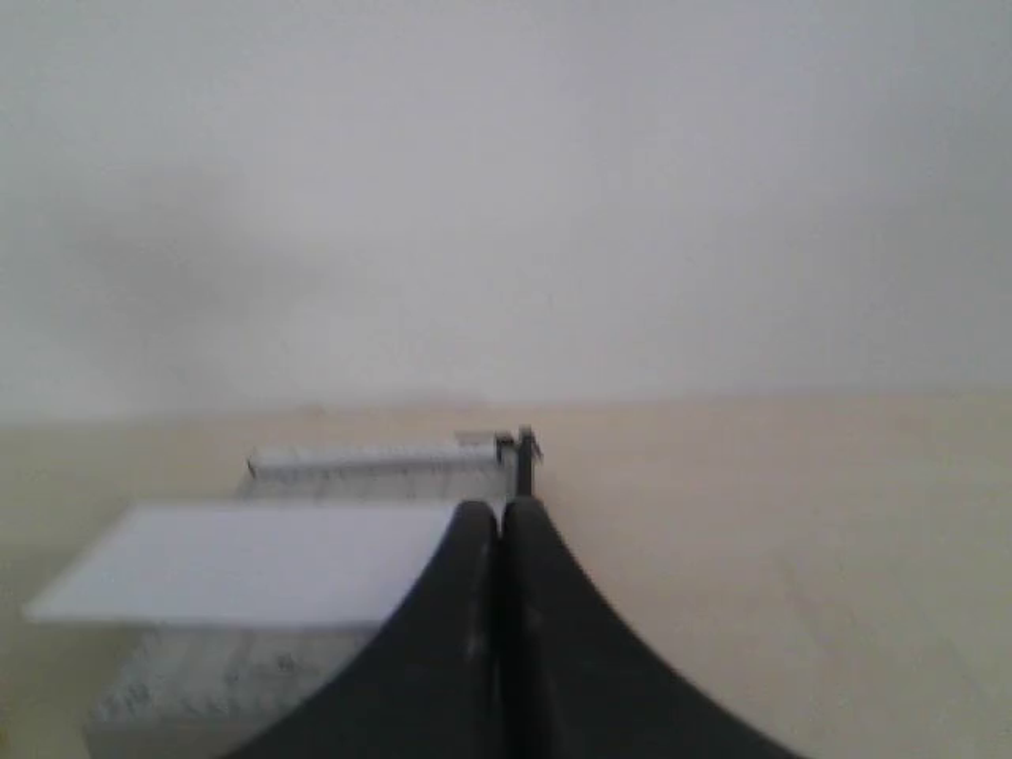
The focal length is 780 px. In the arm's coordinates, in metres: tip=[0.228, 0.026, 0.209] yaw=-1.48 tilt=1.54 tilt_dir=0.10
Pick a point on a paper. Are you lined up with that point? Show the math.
Paper: at (239, 560)
Going straight down, the gripper lands: below the image
Offset right in the image ≈ -0.159 m
Offset up in the image ≈ 0.251 m
Image right, in the arm's axes = (cos(yaw), sin(yaw)) = (cos(-1.48), sin(-1.48)) = (0.091, -0.996)
Image up, in the arm's axes = (-sin(yaw), cos(yaw)) = (0.996, 0.091)
Move = offset right × image right + offset up × image up = -0.159 × (0.091, -0.996) + 0.251 × (0.996, 0.091) = (0.236, 0.181) m
Goal = tip + move = (0.228, 0.026) + (0.236, 0.181) = (0.464, 0.207) m
Length of the move = √(0.236² + 0.181²) = 0.297 m
Lined up (within 0.02 m)? 0.297 ≥ 0.02, so no
